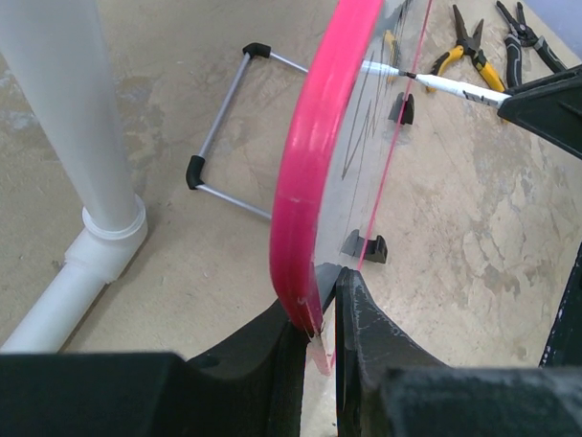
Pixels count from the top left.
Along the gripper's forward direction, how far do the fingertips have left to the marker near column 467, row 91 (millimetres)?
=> 160 millimetres
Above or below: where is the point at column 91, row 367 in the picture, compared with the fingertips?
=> below
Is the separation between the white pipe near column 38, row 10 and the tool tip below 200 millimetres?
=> yes
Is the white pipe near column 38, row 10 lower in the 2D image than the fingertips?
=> no
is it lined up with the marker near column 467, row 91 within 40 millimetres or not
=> no
